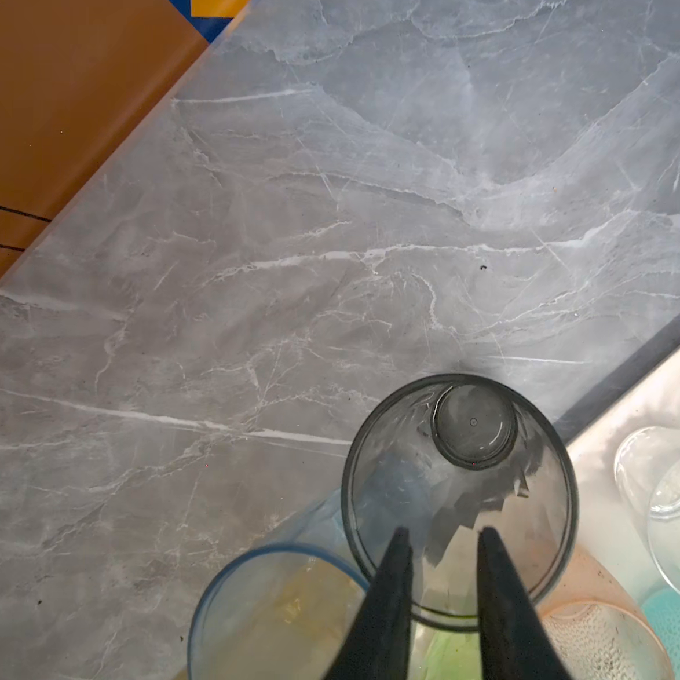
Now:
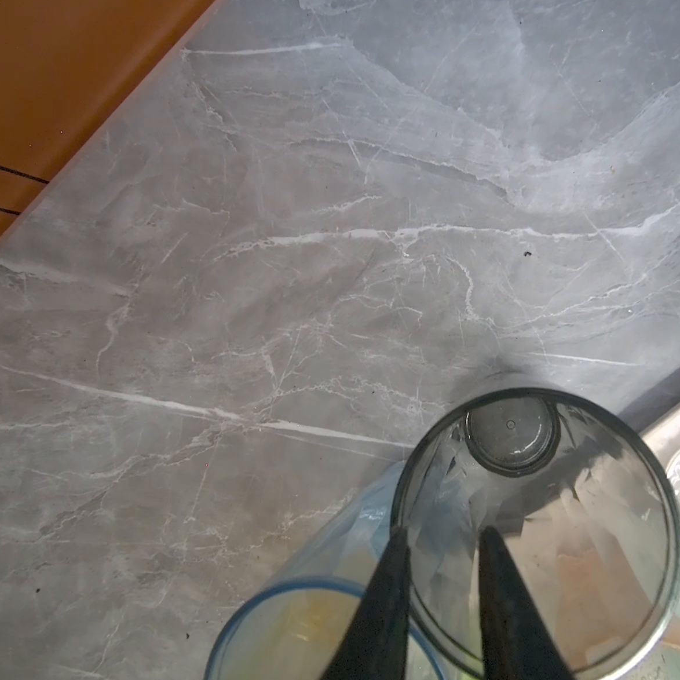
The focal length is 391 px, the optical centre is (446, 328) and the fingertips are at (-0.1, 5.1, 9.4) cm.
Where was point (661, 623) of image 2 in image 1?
[562, 573]
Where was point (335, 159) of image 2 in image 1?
[310, 190]
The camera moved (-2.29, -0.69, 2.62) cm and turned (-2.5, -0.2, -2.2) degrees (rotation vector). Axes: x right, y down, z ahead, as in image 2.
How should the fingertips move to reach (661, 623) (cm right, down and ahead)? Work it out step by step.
Match in image 1: (562, 573)
Lens distortion: small
Without the rotation = (562, 573) rotated by (2.5, 0.2, 2.2) degrees = (552, 554)
Disparity in x = 552 - 661 = -109 px
Pixels from centre = 552 - 446 = 106 px
Depth = (focal length * move right - pixels from centre * move ahead) / disparity = (391 * (-2.29) - 106 * 2.62) / (-109) = (-895.39 - 277.72) / (-109) = -1173.11 / (-109) = 10.8 cm
Right of the camera ≈ 6.0 cm
Down from the camera ≈ 7.7 cm
Offset = (right, down, depth) - fingertips = (6.0, 7.7, 10.8) - (-0.1, 5.1, 9.4) = (6.1, 2.6, 1.4) cm
Between the fingers? no
